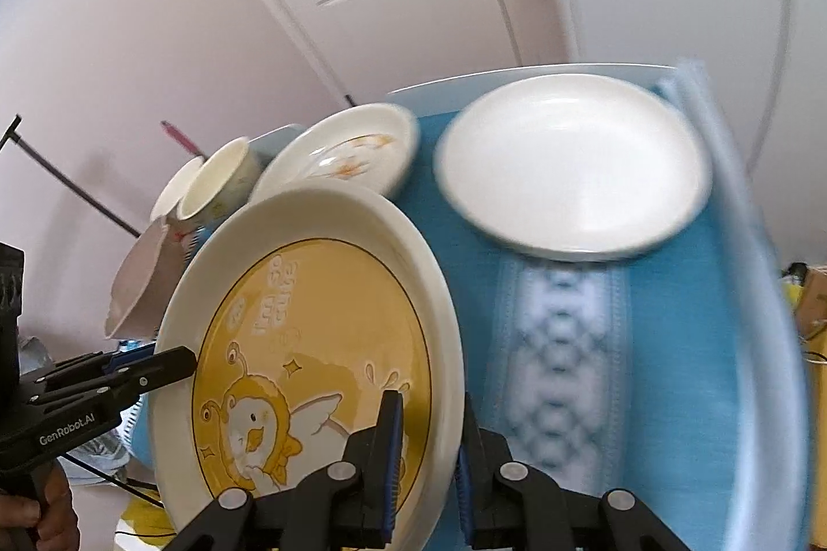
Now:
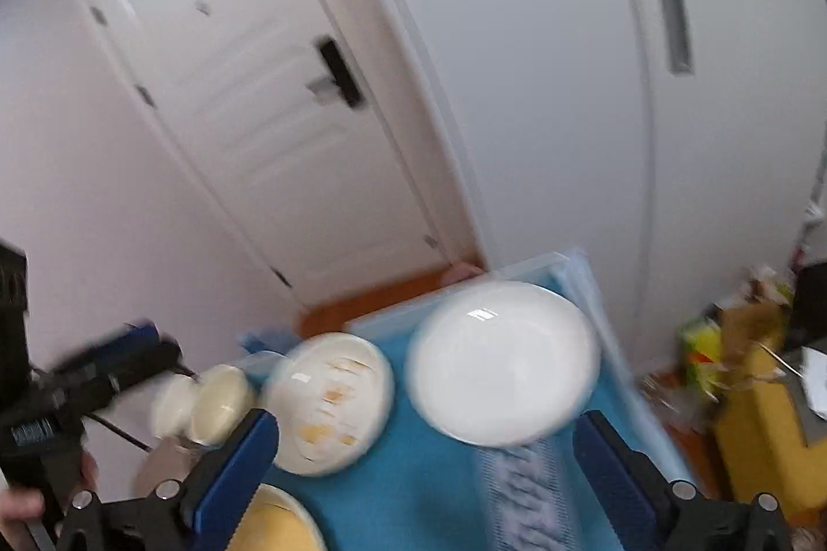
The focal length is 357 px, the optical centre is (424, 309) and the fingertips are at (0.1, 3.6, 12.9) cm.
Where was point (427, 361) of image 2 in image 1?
[467, 140]
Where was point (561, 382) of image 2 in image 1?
[648, 203]
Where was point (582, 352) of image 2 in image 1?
[685, 174]
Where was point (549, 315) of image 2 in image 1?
[645, 123]
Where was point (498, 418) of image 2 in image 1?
[548, 222]
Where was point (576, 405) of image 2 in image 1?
[667, 235]
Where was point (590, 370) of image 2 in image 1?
[694, 198]
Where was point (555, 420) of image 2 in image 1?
[632, 245]
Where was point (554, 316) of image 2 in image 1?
[653, 126]
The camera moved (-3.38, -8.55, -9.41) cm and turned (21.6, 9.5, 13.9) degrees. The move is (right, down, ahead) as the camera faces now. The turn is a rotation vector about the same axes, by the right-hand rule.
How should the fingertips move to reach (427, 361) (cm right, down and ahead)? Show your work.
In image 1: (467, 140)
Lens distortion: too large to triangulate
Depth by eye: about 36.8 cm
Right of the camera = (x - centre x) * depth / focal length = (427 - 424) * 36.8 / 357 = 0.3 cm
Down from the camera = (y - centre y) * depth / focal length = (361 - 309) * 36.8 / 357 = 5.4 cm
From the fingertips = (right, down, depth) - fingertips = (0.3, 5.4, 36.8) - (0.1, 3.6, 12.9) = (0.2, 1.8, 23.9) cm
Would the fingertips close on that exact spot? no
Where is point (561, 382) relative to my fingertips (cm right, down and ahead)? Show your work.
In image 1: (648, 203)
Lens distortion: too large to triangulate
Depth by eye: about 30.5 cm
Right of the camera: about 12.6 cm
Down from the camera: about 6.7 cm
From the fingertips = (right, down, depth) - fingertips = (12.6, 6.7, 30.5) - (0.1, 3.6, 12.9) = (12.5, 3.1, 17.6) cm
Would the fingertips close on that exact spot? no
